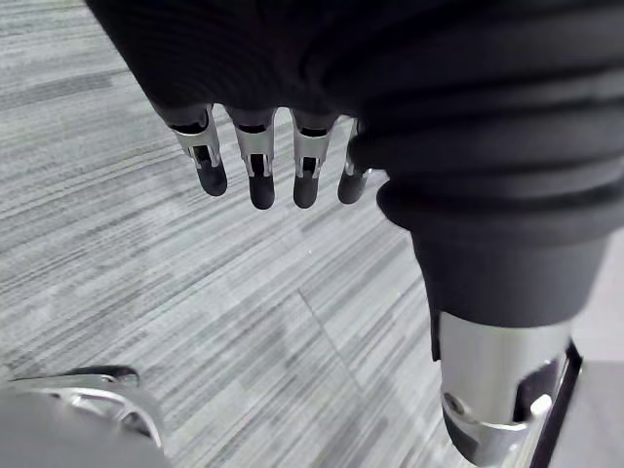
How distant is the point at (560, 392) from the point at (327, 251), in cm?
My estimate is 117.8 cm.
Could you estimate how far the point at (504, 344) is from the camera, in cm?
8.8 cm or so.
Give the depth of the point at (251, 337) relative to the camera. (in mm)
About 586 mm.
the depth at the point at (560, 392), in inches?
Approximately 45.7 in.
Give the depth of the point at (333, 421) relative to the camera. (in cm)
Depth: 63.4 cm.
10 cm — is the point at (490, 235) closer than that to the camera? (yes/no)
Yes.
